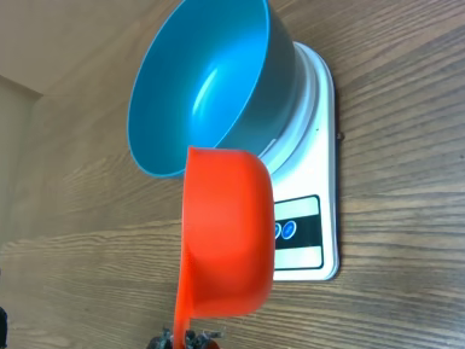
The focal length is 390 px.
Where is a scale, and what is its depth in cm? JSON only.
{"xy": [298, 156], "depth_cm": 31.2}
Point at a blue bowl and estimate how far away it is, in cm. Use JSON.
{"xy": [213, 96], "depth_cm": 38.4}
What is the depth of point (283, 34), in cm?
27.2
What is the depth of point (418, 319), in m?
0.244
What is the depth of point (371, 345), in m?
0.261
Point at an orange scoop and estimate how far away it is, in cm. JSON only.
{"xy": [226, 269], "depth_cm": 9.3}
